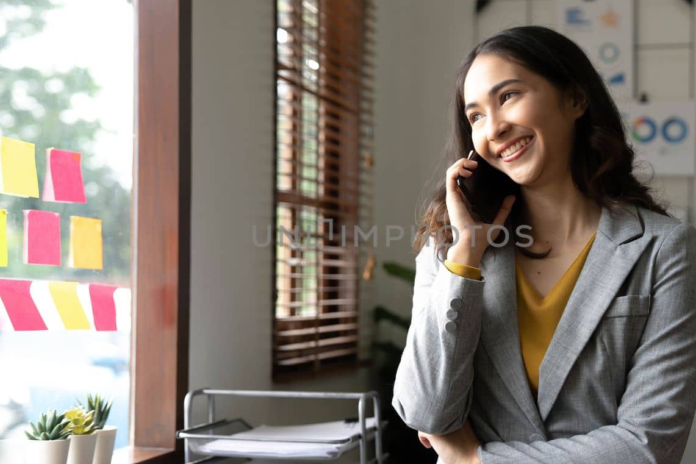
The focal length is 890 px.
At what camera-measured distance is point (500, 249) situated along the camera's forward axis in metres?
1.23

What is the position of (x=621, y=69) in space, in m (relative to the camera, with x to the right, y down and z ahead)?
(1.15, -0.68, 3.67)

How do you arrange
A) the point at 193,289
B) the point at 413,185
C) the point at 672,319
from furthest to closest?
1. the point at 413,185
2. the point at 193,289
3. the point at 672,319

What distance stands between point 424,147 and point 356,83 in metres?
0.70

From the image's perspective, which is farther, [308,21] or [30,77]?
[308,21]

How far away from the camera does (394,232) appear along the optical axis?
3.80 meters

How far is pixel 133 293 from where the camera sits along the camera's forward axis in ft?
6.38

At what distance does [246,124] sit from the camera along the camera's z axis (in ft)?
7.52

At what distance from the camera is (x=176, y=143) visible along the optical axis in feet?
6.31

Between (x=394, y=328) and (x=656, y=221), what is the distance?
8.07 ft

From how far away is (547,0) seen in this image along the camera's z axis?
12.4ft

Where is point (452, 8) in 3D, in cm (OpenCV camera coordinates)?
(46, -98, 387)

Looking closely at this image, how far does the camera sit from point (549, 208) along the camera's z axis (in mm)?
1243

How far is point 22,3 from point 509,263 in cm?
104

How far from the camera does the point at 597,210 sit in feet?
4.03

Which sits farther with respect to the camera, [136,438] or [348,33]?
[348,33]

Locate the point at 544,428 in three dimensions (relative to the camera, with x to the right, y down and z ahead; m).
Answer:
(0.25, 0.25, 1.13)

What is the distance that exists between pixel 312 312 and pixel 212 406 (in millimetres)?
973

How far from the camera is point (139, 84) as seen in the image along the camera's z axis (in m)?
1.96

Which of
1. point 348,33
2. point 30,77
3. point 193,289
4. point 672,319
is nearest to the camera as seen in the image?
point 672,319

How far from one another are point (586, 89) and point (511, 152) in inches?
5.6

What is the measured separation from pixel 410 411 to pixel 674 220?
1.44ft

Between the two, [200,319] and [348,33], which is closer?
[200,319]
